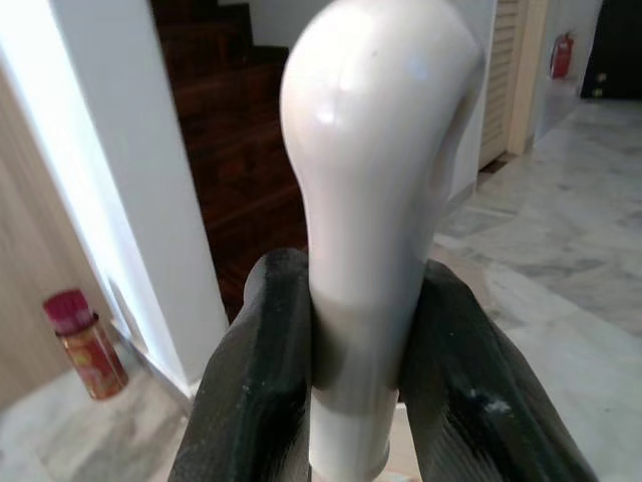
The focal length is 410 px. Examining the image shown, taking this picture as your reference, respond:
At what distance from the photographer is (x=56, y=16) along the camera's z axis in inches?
22.57

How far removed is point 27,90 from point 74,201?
0.785ft

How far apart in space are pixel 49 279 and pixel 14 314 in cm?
11.1

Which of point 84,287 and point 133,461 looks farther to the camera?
point 84,287

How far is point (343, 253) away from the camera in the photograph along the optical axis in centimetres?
6.4

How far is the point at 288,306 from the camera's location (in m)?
0.068

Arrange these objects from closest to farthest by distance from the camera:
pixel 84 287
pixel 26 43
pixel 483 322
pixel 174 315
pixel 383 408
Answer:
pixel 483 322 → pixel 383 408 → pixel 26 43 → pixel 174 315 → pixel 84 287

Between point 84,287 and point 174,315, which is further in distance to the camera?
point 84,287

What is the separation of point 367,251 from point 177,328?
902 millimetres

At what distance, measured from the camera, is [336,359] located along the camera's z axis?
0.076 meters

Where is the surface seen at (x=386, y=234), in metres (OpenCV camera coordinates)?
(0.009, -0.001, 0.061)

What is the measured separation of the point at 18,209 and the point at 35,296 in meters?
0.232

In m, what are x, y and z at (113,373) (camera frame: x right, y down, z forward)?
(-0.547, 0.341, 1.047)

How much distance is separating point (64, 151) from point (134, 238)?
25.2 cm

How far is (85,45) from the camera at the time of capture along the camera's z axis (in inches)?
23.99

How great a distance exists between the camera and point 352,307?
0.068 metres

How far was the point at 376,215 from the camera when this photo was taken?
0.060 metres

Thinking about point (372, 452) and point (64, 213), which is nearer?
point (372, 452)

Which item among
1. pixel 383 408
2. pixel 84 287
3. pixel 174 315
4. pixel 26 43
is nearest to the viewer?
pixel 383 408

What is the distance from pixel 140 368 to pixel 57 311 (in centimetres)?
29.7

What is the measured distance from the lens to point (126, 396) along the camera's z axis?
1.062 metres

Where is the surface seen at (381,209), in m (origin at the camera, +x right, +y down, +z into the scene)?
(0.008, -0.005, 0.059)

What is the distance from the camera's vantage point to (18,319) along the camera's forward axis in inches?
40.05
